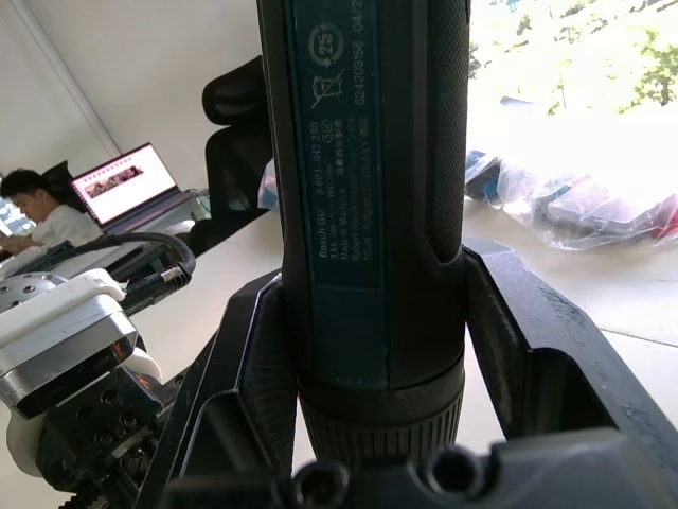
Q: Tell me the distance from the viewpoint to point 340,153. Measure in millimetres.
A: 65 millimetres
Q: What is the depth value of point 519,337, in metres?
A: 0.060 metres
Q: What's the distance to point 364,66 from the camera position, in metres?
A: 0.060 metres
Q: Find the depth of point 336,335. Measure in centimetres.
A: 7.6 centimetres
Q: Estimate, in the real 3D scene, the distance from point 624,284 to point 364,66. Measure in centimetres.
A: 30.3 centimetres
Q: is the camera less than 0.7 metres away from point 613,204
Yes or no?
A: yes
